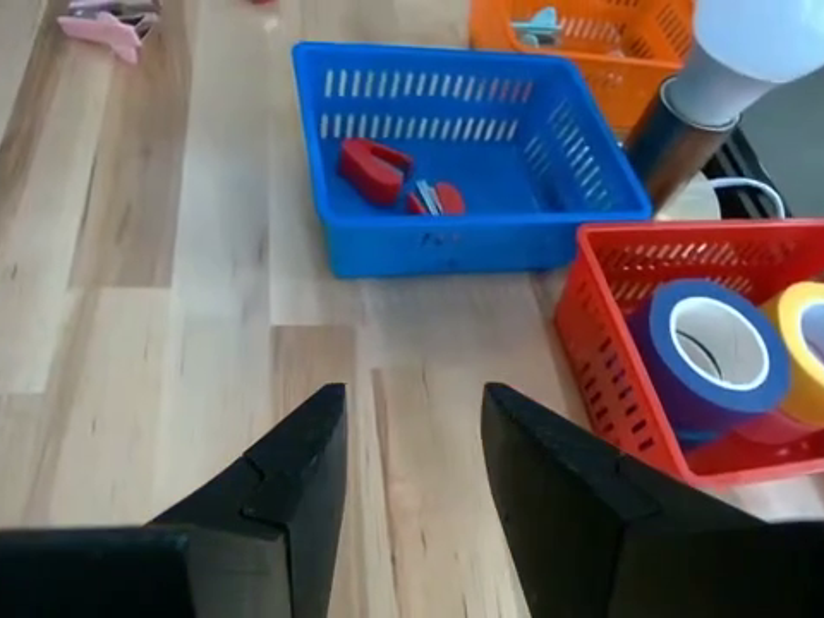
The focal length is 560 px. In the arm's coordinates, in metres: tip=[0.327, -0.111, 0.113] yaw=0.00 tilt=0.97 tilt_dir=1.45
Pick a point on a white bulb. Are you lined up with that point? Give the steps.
White bulb: at (768, 40)
Going straight down, the gripper lands at: (341, 540)
Offset right in the picture: about 0.141 m
Offset up in the picture: about 0.158 m
Picture right, in the arm's axes = (cos(yaw), sin(yaw)) = (cos(0.00), sin(0.00)) = (1.000, 0.000)
Picture up, in the arm's axes = (-sin(yaw), cos(yaw)) = (0.000, 1.000)
Move = offset right * picture right + offset up * picture up = 0.141 * (1.000, 0.000) + 0.158 * (0.000, 1.000) = (0.141, 0.158) m
Target = tip + move = (0.327, -0.111) + (0.141, 0.158) = (0.468, 0.047) m
Length of the move = sqrt(0.141^2 + 0.158^2) = 0.212 m
Lined up (within 0.02 m)? 0.212 >= 0.02, so no
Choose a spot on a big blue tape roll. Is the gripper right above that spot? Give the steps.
Big blue tape roll: at (711, 349)
Going straight down, the gripper lands at: (341, 540)
Offset right in the picture: about 0.156 m
Offset up in the picture: about 0.077 m
Picture right, in the arm's axes = (cos(yaw), sin(yaw)) = (cos(0.00), sin(0.00)) = (1.000, 0.000)
Picture up, in the arm's axes = (-sin(yaw), cos(yaw)) = (0.000, 1.000)
Move = offset right * picture right + offset up * picture up = 0.156 * (1.000, 0.000) + 0.077 * (0.000, 1.000) = (0.156, 0.077) m
Target = tip + move = (0.327, -0.111) + (0.156, 0.077) = (0.483, -0.034) m
Length of the move = sqrt(0.156^2 + 0.077^2) = 0.174 m
Lined up (within 0.02 m)? 0.174 >= 0.02, so no
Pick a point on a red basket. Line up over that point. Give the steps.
Red basket: at (754, 256)
Going straight down, the gripper lands at: (341, 540)
Offset right in the picture: about 0.197 m
Offset up in the picture: about 0.131 m
Picture right, in the arm's axes = (cos(yaw), sin(yaw)) = (cos(0.00), sin(0.00)) = (1.000, 0.000)
Picture up, in the arm's axes = (-sin(yaw), cos(yaw)) = (0.000, 1.000)
Move = offset right * picture right + offset up * picture up = 0.197 * (1.000, 0.000) + 0.131 * (0.000, 1.000) = (0.197, 0.131) m
Target = tip + move = (0.327, -0.111) + (0.197, 0.131) = (0.524, 0.020) m
Length of the move = sqrt(0.197^2 + 0.131^2) = 0.237 m
Already lined up (within 0.02 m)? 0.237 >= 0.02, so no
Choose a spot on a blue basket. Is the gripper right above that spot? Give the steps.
Blue basket: at (490, 114)
Going straight down, the gripper lands at: (341, 540)
Offset right in the picture: about 0.073 m
Offset up in the picture: about 0.225 m
Picture right, in the arm's axes = (cos(yaw), sin(yaw)) = (cos(0.00), sin(0.00)) = (1.000, 0.000)
Picture up, in the arm's axes = (-sin(yaw), cos(yaw)) = (0.000, 1.000)
Move = offset right * picture right + offset up * picture up = 0.073 * (1.000, 0.000) + 0.225 * (0.000, 1.000) = (0.073, 0.225) m
Target = tip + move = (0.327, -0.111) + (0.073, 0.225) = (0.400, 0.114) m
Length of the move = sqrt(0.073^2 + 0.225^2) = 0.237 m
Lined up (within 0.02 m)? 0.237 >= 0.02, so no
